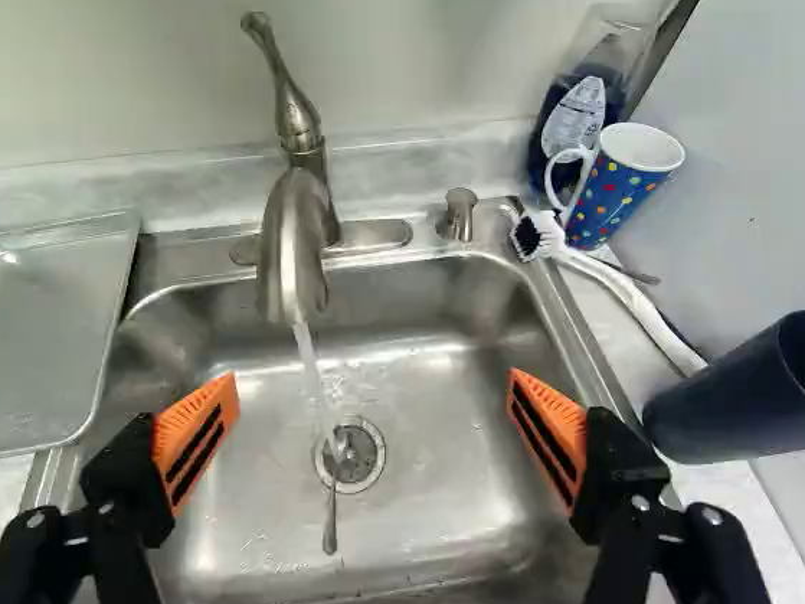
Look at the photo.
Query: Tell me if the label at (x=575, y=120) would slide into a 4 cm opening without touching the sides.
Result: no
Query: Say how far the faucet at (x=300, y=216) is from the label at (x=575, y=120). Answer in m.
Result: approximately 0.380 m
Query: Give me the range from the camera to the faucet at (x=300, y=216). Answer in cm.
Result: approximately 25.1 cm
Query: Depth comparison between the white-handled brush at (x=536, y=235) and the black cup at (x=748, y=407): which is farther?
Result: the white-handled brush
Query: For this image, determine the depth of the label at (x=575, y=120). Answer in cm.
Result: approximately 41.7 cm
